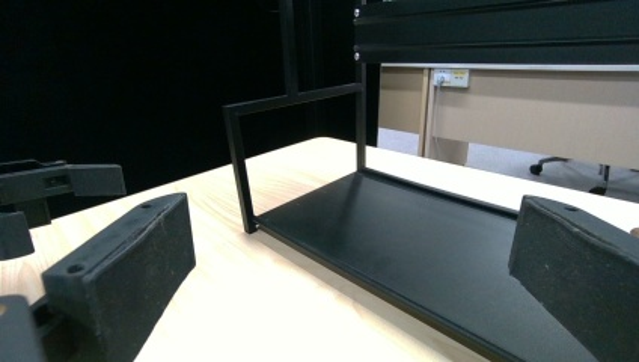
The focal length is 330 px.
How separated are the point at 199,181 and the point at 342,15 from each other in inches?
42.24

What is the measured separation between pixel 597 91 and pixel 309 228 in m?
1.45

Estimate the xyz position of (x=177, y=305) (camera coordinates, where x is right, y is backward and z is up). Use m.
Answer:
(-0.117, -0.270, -0.103)

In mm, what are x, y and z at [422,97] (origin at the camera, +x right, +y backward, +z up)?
(534, -1686, 430)

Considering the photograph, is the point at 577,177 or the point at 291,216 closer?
the point at 291,216

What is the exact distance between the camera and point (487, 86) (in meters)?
1.49

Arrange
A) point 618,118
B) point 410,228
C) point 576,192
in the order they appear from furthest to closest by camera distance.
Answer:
point 618,118
point 576,192
point 410,228

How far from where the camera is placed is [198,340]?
0.24 m

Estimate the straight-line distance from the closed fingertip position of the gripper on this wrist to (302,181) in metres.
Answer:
0.37

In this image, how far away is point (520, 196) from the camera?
16.07 inches

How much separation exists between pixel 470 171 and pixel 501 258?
0.23 m

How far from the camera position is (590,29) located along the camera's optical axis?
237 millimetres

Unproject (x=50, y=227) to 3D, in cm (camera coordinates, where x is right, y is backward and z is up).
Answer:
(-33.4, -40.4, -5.7)

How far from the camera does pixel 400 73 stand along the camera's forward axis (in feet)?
5.65

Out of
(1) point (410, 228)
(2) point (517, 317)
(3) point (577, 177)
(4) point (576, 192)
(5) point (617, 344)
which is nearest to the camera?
(5) point (617, 344)

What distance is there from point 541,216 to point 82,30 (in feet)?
3.76

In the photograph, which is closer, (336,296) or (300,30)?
(336,296)

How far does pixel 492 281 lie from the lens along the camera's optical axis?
0.871 feet

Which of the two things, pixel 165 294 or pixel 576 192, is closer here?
pixel 165 294

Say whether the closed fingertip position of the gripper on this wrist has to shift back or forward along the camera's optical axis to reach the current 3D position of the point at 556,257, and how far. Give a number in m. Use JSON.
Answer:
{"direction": "back", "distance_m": 0.037}

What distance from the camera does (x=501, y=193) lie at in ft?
1.37

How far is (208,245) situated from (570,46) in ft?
1.21

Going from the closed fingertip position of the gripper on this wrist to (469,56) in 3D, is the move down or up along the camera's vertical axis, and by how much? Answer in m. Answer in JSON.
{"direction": "up", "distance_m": 0.121}

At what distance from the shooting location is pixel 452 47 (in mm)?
308

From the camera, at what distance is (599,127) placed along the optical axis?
127.4 cm

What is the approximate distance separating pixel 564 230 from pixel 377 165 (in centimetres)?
46.7

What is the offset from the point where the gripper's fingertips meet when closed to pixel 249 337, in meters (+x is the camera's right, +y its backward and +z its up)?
(-0.060, -0.126, -0.108)
